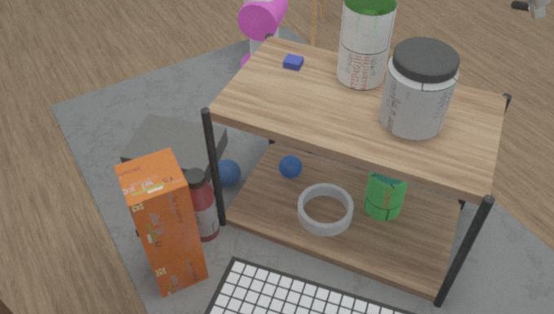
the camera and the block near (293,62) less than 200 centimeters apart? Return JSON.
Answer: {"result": true}
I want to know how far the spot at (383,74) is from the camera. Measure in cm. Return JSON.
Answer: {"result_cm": 64.3}
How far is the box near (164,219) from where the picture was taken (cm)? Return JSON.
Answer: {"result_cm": 59.9}
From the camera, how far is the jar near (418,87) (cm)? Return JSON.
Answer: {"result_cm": 52.0}
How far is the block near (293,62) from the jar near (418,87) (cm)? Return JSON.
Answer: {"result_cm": 21.4}
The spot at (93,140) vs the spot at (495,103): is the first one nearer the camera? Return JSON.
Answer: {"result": false}
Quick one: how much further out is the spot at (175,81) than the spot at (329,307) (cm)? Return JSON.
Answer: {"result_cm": 38.7}
